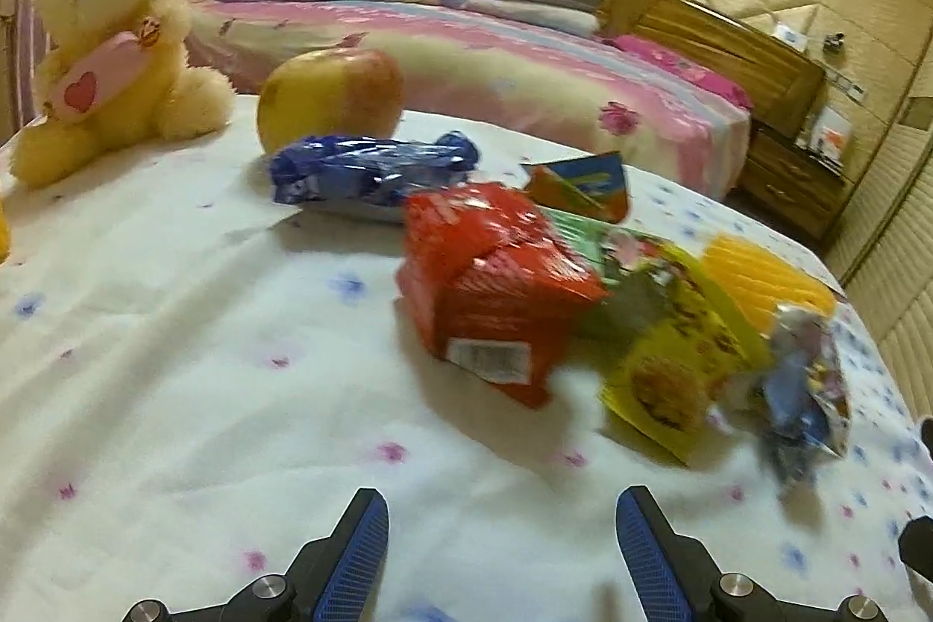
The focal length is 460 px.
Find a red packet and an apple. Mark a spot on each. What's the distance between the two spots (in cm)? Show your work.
Red packet: at (496, 286), depth ≈ 14.4 cm
Apple: at (332, 92), depth ≈ 20.4 cm
Gap in the image plane ≈ 15.6 cm
Depth gap = 20.4 − 14.4 = 6.0 cm
Straight-line distance = √(gap in the image plane² + depth gap²) = √(15.6² + 6.0²) = 16.7 cm
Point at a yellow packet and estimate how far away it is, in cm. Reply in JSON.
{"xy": [675, 360], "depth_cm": 15.6}
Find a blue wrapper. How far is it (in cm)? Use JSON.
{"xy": [369, 170], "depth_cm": 18.9}
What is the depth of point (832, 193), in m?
1.714
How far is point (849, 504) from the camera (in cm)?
17.8
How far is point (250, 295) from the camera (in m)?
0.170
